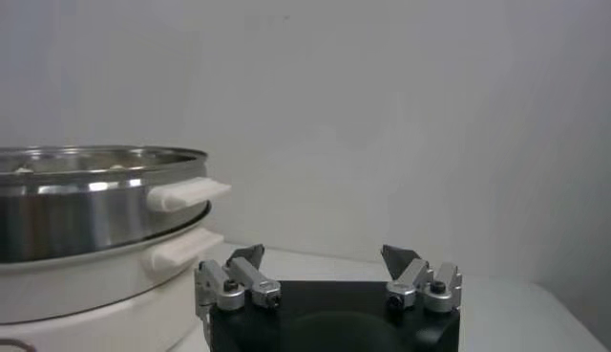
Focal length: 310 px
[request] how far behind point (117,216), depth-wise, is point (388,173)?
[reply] About 30.2 cm.
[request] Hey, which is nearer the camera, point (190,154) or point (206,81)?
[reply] Point (190,154).
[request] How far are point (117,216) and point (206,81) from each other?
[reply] About 44.4 cm.
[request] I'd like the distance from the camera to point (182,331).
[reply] About 37.9 cm.
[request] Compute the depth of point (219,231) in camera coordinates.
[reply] About 70.3 cm.
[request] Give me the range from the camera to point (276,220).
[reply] About 66.3 cm.
